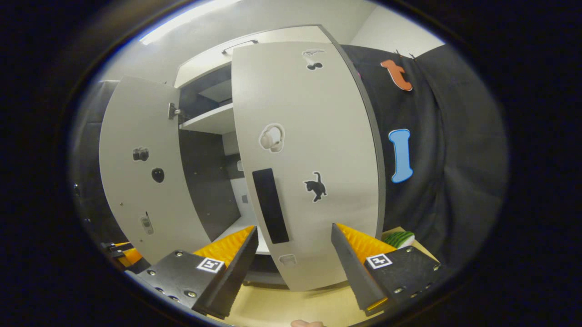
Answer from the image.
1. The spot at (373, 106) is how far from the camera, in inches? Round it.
22 in
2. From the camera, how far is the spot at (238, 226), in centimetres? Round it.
47 cm
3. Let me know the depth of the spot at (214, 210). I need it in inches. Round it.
16 in
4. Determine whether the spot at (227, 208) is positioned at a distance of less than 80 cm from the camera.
Yes
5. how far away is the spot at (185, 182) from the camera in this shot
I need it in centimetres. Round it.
30 cm
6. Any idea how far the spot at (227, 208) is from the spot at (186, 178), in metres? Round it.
0.23 m
